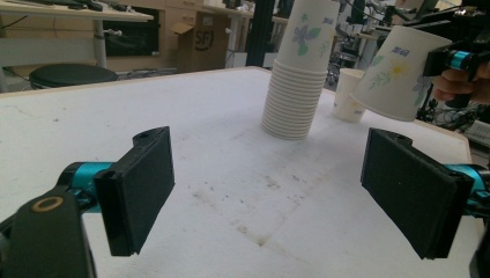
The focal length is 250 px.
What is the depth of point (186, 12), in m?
2.776
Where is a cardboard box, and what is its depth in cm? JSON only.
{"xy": [202, 37], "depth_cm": 255.1}
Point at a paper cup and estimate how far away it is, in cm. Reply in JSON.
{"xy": [390, 90], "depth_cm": 24.8}
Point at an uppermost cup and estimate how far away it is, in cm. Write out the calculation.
Location: (305, 49)
Edge pixels: (286, 27), (333, 39)
Size in pixels = sqrt((333 - 286)^2 + (39 - 27)^2) = 49 px
Real size: about 5.8 cm
Depth = focal length * real size / size in pixels = 250 * 5.8 / 49 = 29.6 cm
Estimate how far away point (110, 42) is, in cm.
241.9
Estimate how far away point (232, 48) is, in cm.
256.9
